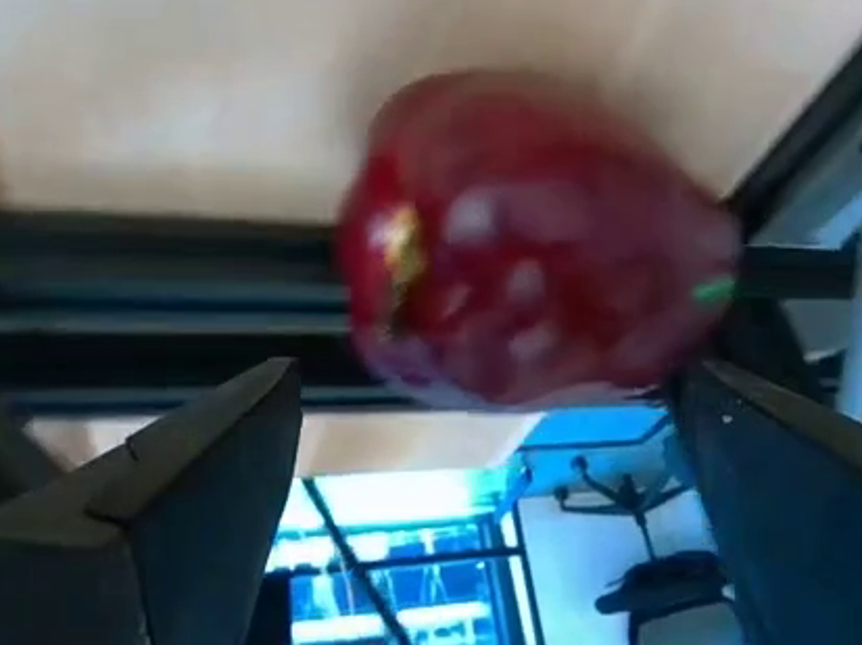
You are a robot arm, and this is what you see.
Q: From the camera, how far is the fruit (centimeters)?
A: roughly 12.4 cm
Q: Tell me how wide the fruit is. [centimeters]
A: roughly 8.7 cm
